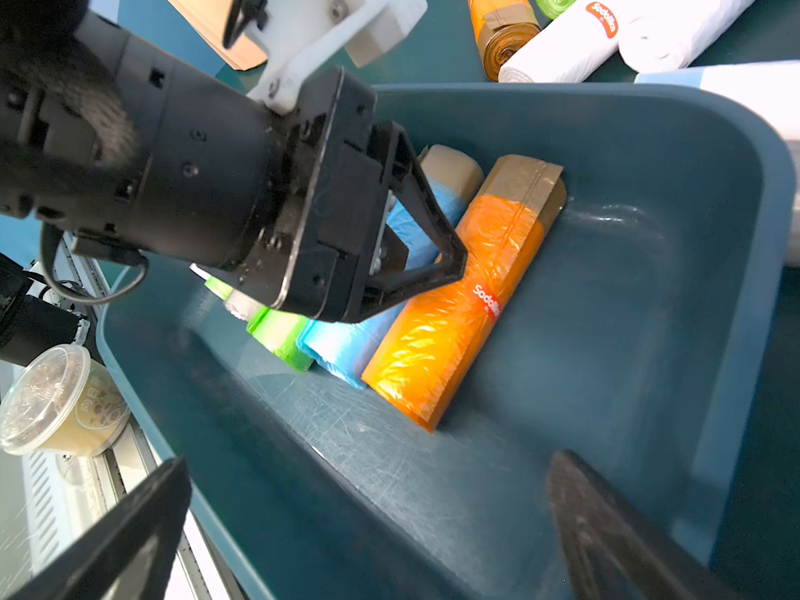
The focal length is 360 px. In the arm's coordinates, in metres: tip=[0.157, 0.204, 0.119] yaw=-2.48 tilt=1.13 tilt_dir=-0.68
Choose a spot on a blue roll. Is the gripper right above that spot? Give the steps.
Blue roll: pixel (340, 345)
Where the gripper would land: (463, 520)
Gap right in the image ≈ -0.045 m
Gap up in the image ≈ 0.076 m
Image right, in the arm's axes = (cos(yaw), sin(yaw)) = (cos(-2.48), sin(-2.48)) = (-0.789, -0.614)
Image up, in the arm's axes = (-sin(yaw), cos(yaw)) = (0.614, -0.789)
Move = gap right · image right + gap up · image up = -0.045 · (-0.789, -0.614) + 0.076 · (0.614, -0.789) = (0.082, -0.032) m
Target = tip + move = (0.157, 0.204) + (0.082, -0.032) = (0.239, 0.172) m
Length of the move = √(0.082² + (-0.032)²) = 0.088 m
Lined up (within 0.02 m)? 0.088 ≥ 0.02, so no
